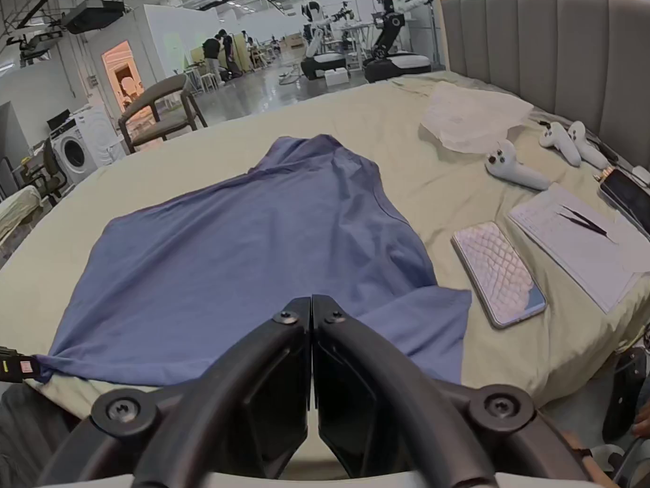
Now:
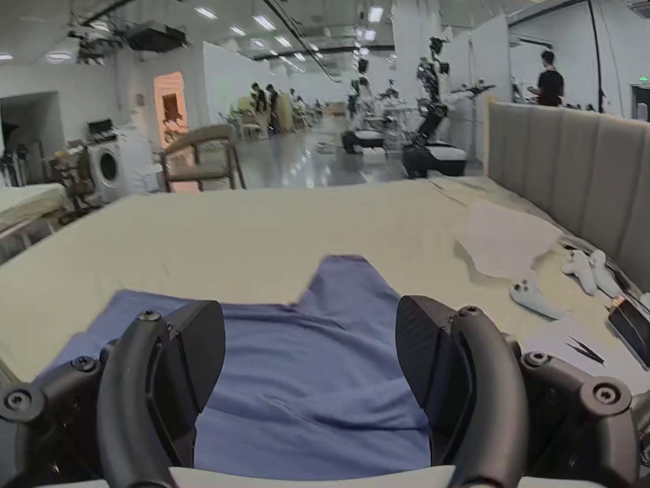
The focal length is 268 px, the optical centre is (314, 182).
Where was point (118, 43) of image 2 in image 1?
[58, 33]
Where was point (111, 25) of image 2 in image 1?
[47, 18]
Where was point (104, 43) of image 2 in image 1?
[43, 37]
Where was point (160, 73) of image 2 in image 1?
[107, 49]
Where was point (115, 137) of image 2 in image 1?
[74, 122]
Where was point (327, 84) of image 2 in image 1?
[280, 18]
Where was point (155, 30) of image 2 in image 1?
[92, 8]
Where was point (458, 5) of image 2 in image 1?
out of view
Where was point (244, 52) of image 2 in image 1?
[188, 5]
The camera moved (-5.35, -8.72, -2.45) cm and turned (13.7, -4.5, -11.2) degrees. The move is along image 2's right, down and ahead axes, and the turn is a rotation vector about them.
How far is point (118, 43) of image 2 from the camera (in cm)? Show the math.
Same point in image 1: (58, 33)
Lens distortion: too large to triangulate
Depth by eye ≈ 579.2 cm
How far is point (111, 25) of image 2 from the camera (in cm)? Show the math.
Same point in image 1: (47, 18)
Lens distortion: too large to triangulate
Depth by eye ≈ 551.3 cm
